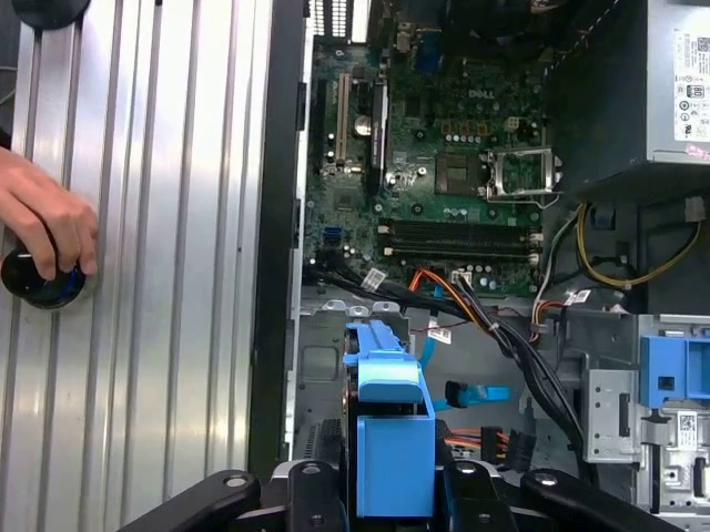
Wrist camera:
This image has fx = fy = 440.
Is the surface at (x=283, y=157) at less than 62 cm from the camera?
yes
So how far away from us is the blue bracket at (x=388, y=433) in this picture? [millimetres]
114 mm, roughly.
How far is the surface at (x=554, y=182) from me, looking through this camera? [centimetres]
About 41.2 cm from the camera.
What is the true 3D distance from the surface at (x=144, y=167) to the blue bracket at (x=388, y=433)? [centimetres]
Close to 42.7 cm.
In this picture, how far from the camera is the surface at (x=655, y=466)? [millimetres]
Looks like 288 mm.
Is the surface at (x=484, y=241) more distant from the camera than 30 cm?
yes
